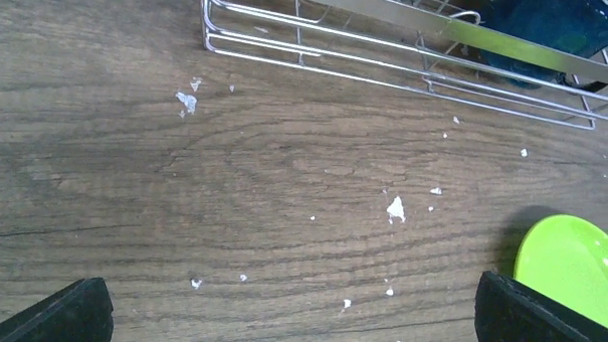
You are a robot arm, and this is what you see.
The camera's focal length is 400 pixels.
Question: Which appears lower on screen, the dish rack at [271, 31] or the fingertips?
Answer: The fingertips

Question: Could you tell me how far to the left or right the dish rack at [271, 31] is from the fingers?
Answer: Left: 15 mm

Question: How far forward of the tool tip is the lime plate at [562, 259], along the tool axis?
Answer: Approx. 183 mm

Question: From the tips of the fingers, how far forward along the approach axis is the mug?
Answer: Approx. 234 mm

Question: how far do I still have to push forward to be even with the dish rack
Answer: Approx. 242 mm

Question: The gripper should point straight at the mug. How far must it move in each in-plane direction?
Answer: Right: 194 mm, then up: 50 mm

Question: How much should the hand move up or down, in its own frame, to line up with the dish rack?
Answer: Up: 31 mm

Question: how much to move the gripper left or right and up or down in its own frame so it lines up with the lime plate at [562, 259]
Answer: Right: 222 mm, then down: 139 mm

